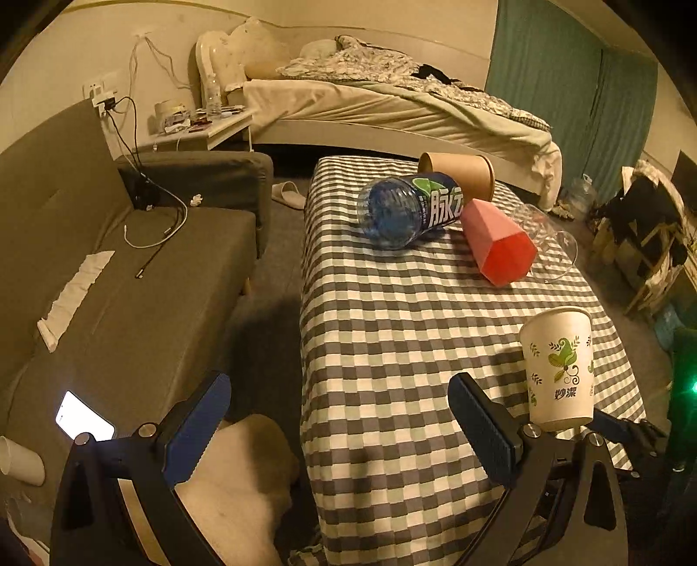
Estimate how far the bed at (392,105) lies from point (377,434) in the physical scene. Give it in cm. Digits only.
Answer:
136.4
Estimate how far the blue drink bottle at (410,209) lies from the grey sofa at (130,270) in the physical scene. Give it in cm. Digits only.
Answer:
60.4
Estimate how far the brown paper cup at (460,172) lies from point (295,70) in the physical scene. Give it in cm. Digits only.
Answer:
137.3
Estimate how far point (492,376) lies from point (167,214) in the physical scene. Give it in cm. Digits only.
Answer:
81.1
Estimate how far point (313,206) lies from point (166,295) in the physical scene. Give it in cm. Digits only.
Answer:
35.5
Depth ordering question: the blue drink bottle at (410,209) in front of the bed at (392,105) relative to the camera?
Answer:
Yes
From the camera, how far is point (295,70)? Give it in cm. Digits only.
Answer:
104.8
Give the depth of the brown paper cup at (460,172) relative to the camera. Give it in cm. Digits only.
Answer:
27.9
